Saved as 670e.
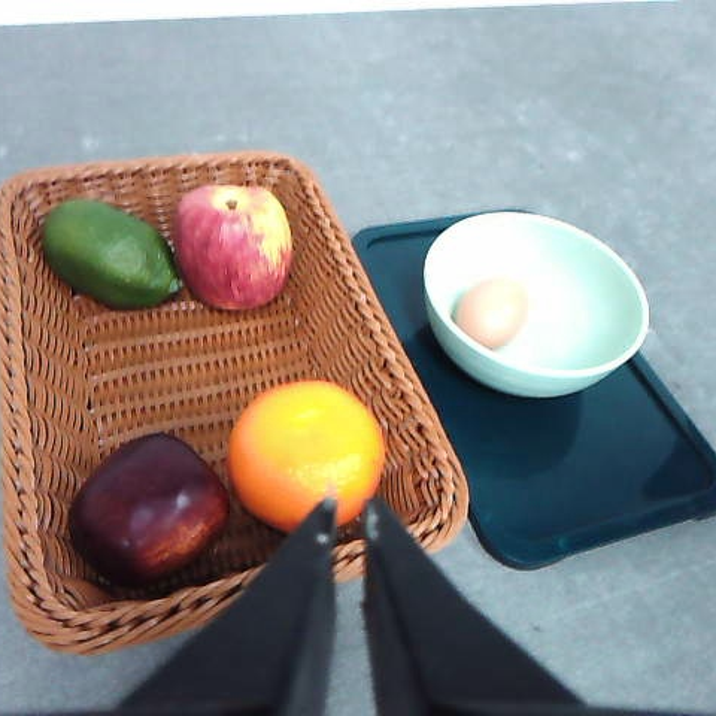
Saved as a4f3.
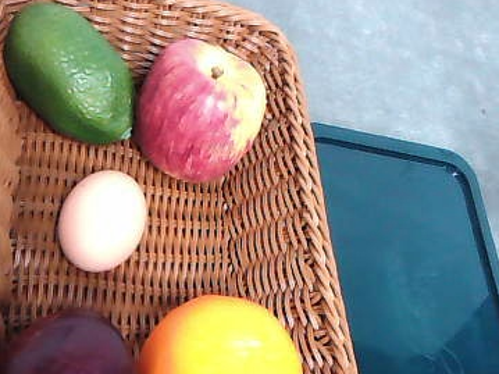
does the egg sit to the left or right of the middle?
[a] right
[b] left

[b] left

